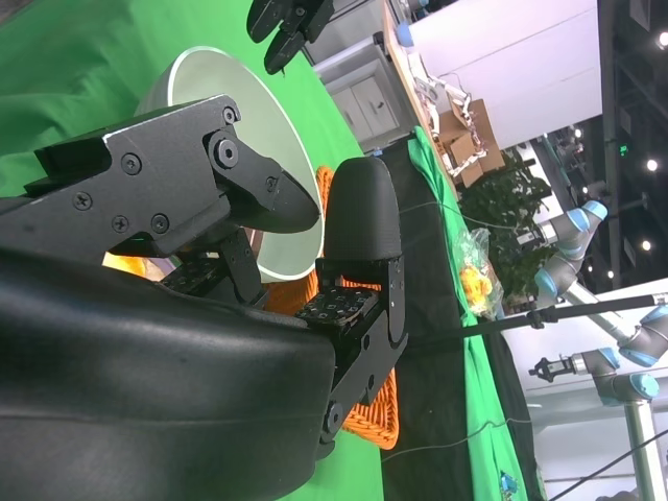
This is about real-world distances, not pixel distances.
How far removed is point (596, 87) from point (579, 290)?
1.54m

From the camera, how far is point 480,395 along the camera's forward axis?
91.1 cm

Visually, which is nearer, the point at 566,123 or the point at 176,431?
the point at 176,431

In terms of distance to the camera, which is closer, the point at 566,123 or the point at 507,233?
the point at 507,233

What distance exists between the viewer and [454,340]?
3.138 ft

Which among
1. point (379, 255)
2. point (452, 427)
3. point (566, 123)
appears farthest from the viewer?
point (566, 123)

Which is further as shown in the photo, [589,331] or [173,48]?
[589,331]

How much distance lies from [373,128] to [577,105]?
4.274ft

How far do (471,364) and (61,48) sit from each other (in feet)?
3.02

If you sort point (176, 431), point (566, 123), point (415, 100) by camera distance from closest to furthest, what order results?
point (176, 431)
point (415, 100)
point (566, 123)

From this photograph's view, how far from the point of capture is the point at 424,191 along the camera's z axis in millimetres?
1244

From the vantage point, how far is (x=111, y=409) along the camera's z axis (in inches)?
2.43

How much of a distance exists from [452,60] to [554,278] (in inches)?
54.09

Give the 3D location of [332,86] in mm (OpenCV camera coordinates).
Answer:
(-27, -868, 2155)

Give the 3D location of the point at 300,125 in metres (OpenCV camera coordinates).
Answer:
(-0.062, -0.206, 0.675)

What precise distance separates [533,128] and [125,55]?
8.856ft

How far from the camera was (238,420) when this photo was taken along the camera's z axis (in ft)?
0.26

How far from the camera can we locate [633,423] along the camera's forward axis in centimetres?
116.0

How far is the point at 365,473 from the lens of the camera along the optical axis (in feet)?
1.68

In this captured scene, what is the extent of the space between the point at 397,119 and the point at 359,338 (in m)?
2.27

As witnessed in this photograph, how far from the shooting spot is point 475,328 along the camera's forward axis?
3.089 feet

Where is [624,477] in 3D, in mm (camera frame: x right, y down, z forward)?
(1030, 818, 1445)

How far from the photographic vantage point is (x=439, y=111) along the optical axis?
2.27 meters
